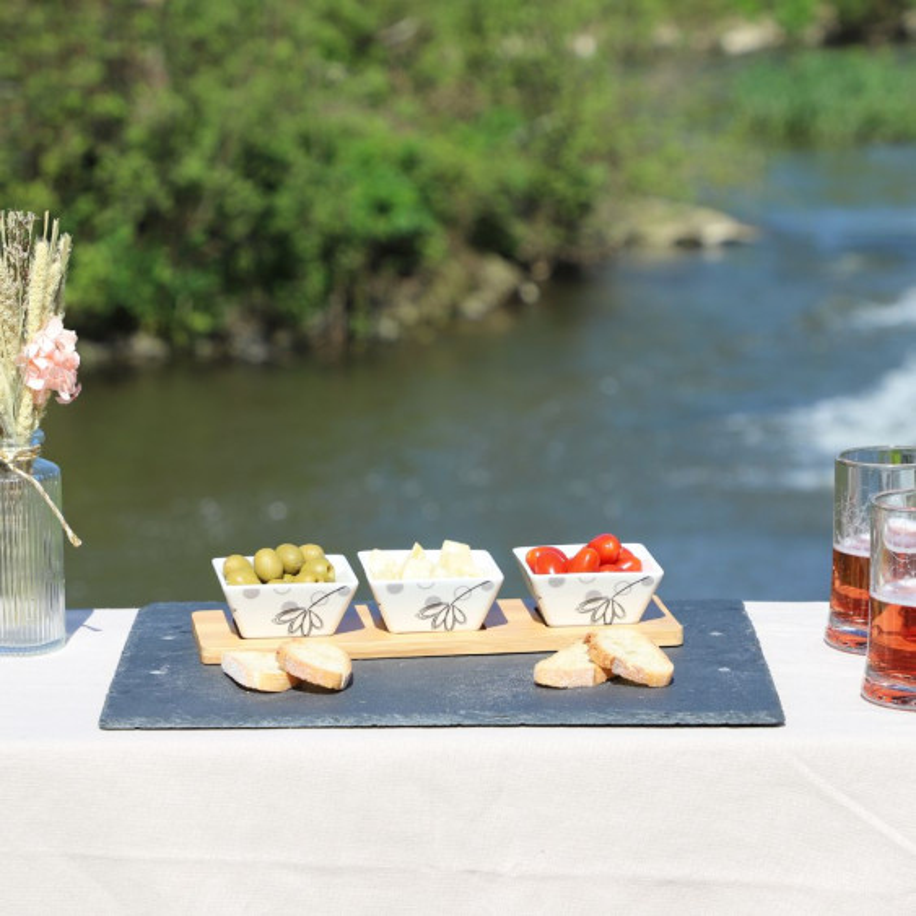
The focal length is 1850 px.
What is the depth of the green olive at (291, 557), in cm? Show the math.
Endpoints: (283, 544), (295, 575)
Real size ≈ 4.7 cm
Apparent size = √((295 - 283)² + (575 - 544)²) = 33 px
Distance = focal length · real size / apparent size = 1850 · 4.7 / 33 = 263.5 cm
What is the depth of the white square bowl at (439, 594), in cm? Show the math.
Endpoints: (365, 576), (503, 576)
Real size ≈ 19.1 cm
Apparent size = 503 - 365 = 138 px
Distance = focal length · real size / apparent size = 1850 · 19.1 / 138 = 256.1 cm
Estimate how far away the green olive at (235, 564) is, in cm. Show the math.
Endpoints: (222, 568), (252, 565)
Real size ≈ 4.2 cm
Apparent size = √((252 - 222)² + (568 - 565)²) = 30 px
Distance = focal length · real size / apparent size = 1850 · 4.2 / 30 = 259.0 cm
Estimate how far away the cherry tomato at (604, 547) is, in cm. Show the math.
Endpoints: (596, 536), (614, 563)
Real size ≈ 4.7 cm
Apparent size = √((614 - 596)² + (563 - 536)²) = 32 px
Distance = focal length · real size / apparent size = 1850 · 4.7 / 32 = 271.7 cm
